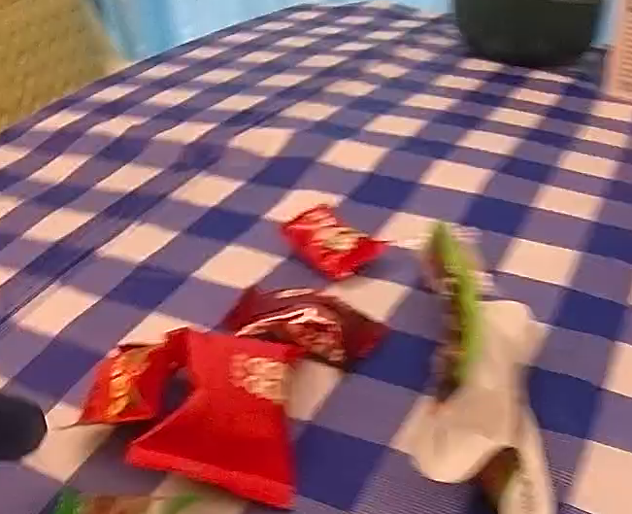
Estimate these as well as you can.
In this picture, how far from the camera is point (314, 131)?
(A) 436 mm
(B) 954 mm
A

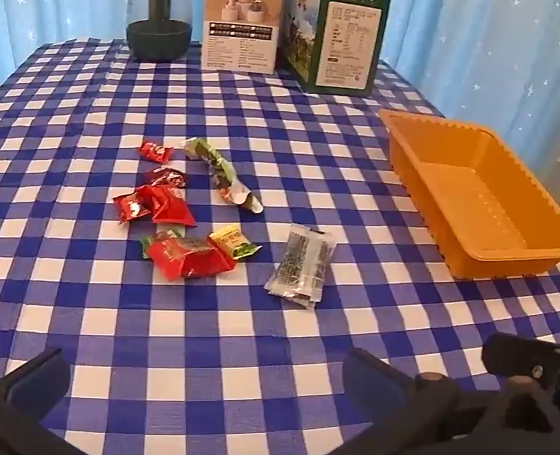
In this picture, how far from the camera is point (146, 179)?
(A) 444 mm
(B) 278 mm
A

